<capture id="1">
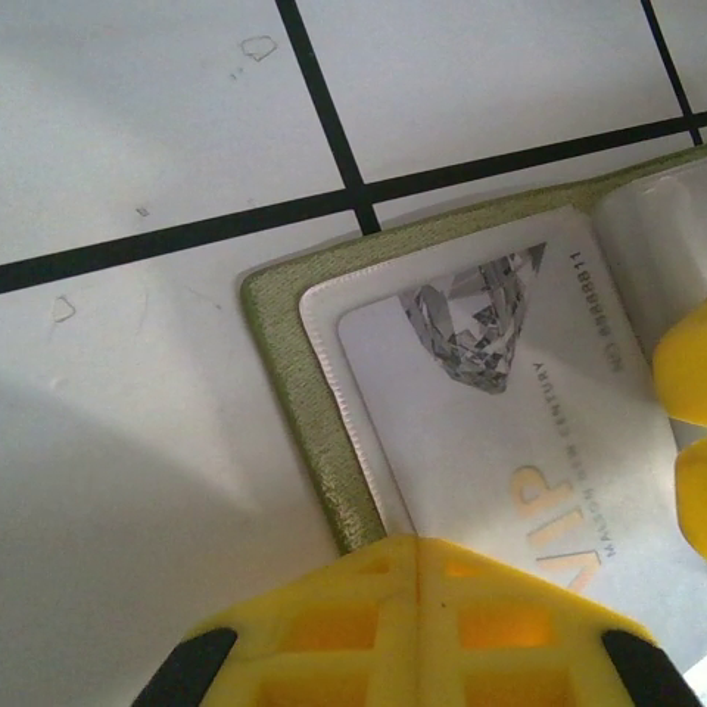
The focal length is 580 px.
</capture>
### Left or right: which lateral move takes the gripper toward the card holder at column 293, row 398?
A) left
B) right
A

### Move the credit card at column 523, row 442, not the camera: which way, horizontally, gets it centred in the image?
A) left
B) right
A

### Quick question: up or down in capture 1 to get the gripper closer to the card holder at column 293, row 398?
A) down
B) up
B

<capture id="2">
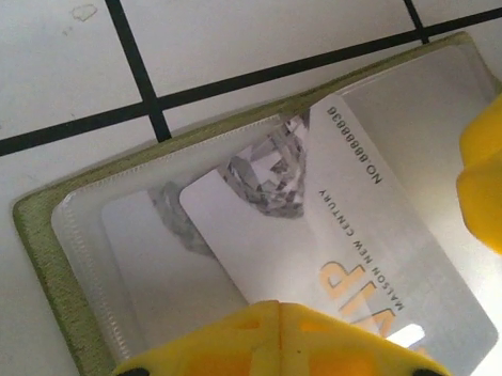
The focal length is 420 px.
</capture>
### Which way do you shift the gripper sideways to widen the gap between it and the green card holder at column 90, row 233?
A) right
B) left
A

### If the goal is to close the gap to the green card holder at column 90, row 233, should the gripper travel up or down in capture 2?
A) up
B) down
A

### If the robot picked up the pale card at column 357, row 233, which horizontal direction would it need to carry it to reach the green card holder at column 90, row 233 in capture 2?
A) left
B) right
A

